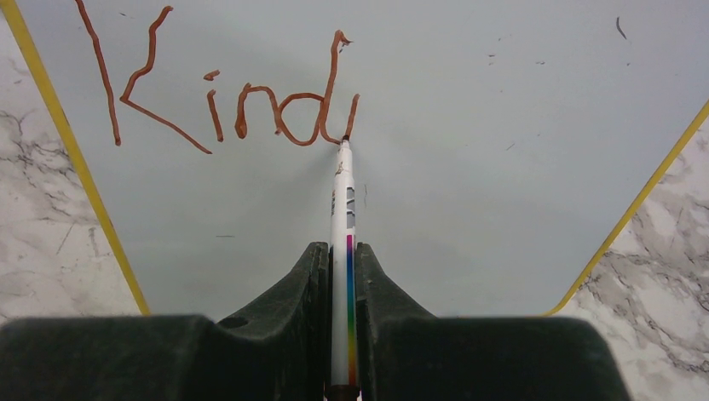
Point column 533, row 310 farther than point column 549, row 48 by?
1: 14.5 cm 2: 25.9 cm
1: 14.5 cm
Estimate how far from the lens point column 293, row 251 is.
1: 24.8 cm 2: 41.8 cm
1: 24.8 cm
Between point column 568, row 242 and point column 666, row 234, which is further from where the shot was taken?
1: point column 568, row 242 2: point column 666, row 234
2: point column 666, row 234
